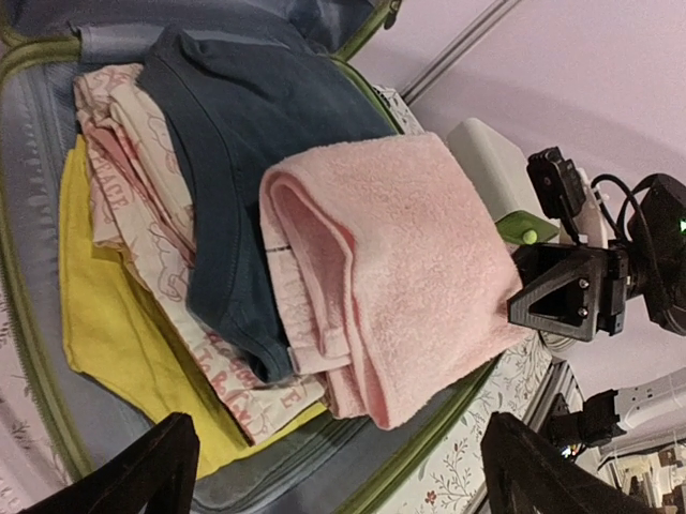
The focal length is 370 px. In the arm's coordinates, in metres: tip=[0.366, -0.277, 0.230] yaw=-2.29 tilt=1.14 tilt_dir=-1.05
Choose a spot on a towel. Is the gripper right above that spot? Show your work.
Towel: pixel (393, 272)
Spot straight below the gripper: (211, 445)
Gap right in the picture: about 0.055 m
Gap up in the picture: about 0.086 m
Picture right, in the arm's axes = (cos(yaw), sin(yaw)) = (cos(-2.29), sin(-2.29)) = (-0.659, -0.752)
Picture up, in the arm's axes = (-sin(yaw), cos(yaw)) = (0.752, -0.659)
Move = gap right * picture right + gap up * picture up = 0.055 * (-0.659, -0.752) + 0.086 * (0.752, -0.659) = (0.028, -0.098) m
New position = tip + move = (0.366, -0.277) + (0.028, -0.098) = (0.394, -0.375) m
Distance to move = sqrt(0.028^2 + (-0.098)^2) = 0.102 m
Lined up (within 0.02 m)? 0.102 >= 0.02, so no
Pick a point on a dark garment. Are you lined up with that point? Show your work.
Dark garment: pixel (243, 106)
Spot straight below the gripper: (211, 445)
Gap right in the picture: about -0.036 m (measured parallel to the ground, though from here the point appears right of the landing spot)
Gap up in the picture: about 0.212 m
Picture right, in the arm's axes = (cos(yaw), sin(yaw)) = (cos(-2.29), sin(-2.29)) = (-0.659, -0.752)
Picture up, in the arm's axes = (-sin(yaw), cos(yaw)) = (0.752, -0.659)
Move = gap right * picture right + gap up * picture up = -0.036 * (-0.659, -0.752) + 0.212 * (0.752, -0.659) = (0.183, -0.113) m
New position = tip + move = (0.366, -0.277) + (0.183, -0.113) = (0.549, -0.390) m
Distance to move = sqrt(0.183^2 + (-0.113)^2) = 0.215 m
Lined up (within 0.02 m)? 0.215 >= 0.02, so no
